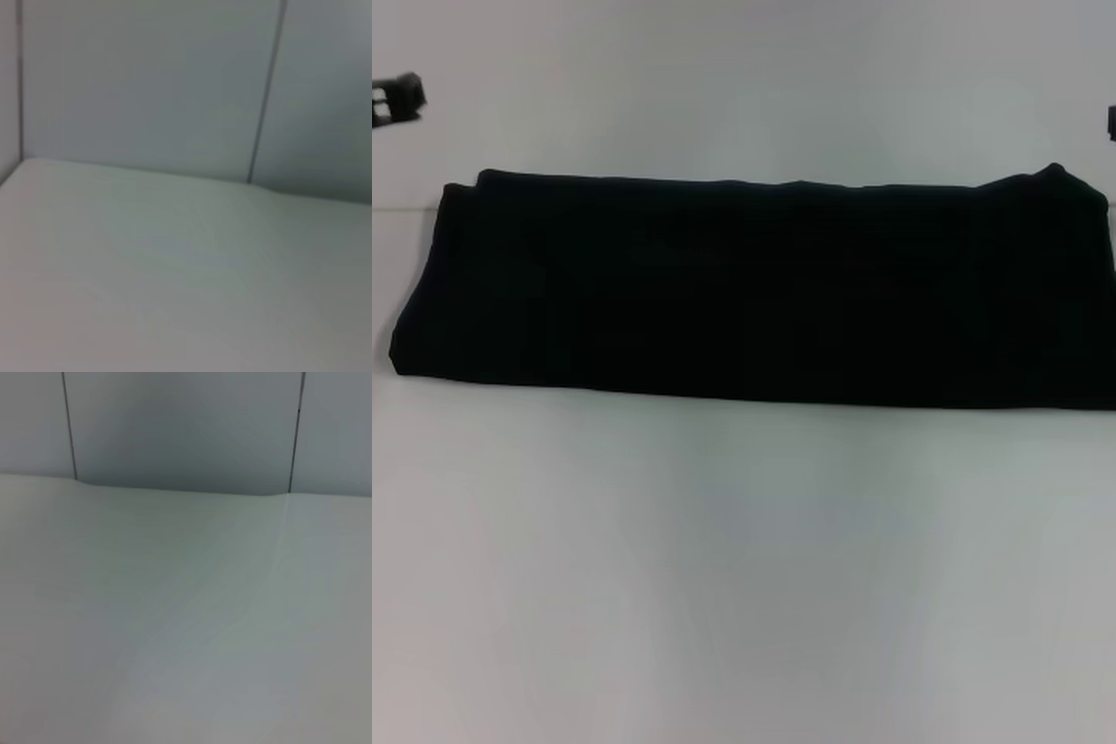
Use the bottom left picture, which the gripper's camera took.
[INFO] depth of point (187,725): 36.6 centimeters
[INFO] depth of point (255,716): 37.4 centimeters
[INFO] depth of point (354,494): 77.6 centimeters
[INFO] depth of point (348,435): 72.9 centimeters
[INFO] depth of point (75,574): 56.7 centimeters
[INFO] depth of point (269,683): 40.6 centimeters
